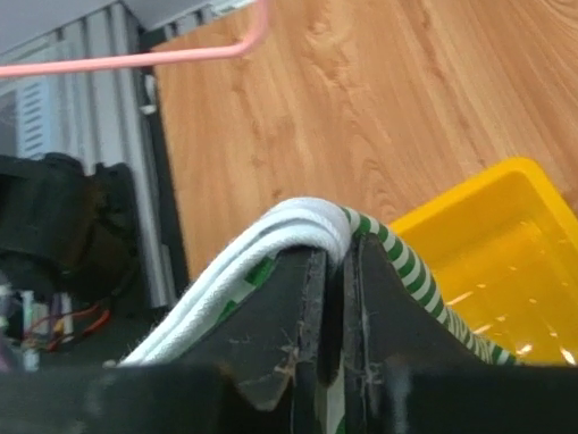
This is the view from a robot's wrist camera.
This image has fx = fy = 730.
Straight-line distance, point column 429, row 33 to the yellow tray located at column 462, row 195?
Answer:
0.203 metres.
How far away from the viewer does point column 429, row 33 sit?
Answer:
0.624 metres.
Depth to the yellow tray located at column 462, row 195, please.
Answer:
0.483 metres.
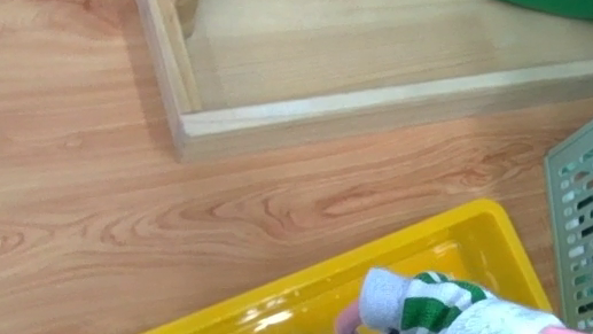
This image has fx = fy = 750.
Straight-line distance, the strap located at column 463, row 323 to point column 312, row 223?
Answer:
0.437 metres.
How far away from the viewer does the strap located at column 463, row 323 sit?
Answer:
0.142 metres.
Depth to point column 312, row 223, please.
Answer:
0.578 metres.
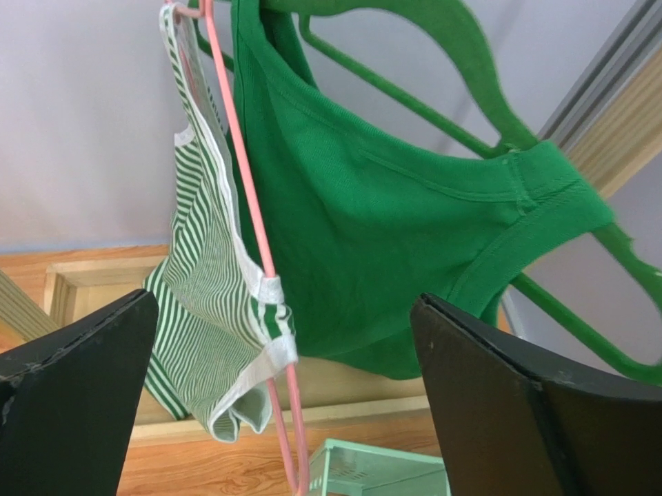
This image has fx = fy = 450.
Straight-line distance, point column 306, row 390 to point column 448, row 308?
Answer:
0.494 metres.
How far away from the viewer does point column 496, row 476 sit?
Answer:
0.091 metres.
Depth to point column 306, row 390, please.
Answer:
0.582 metres.
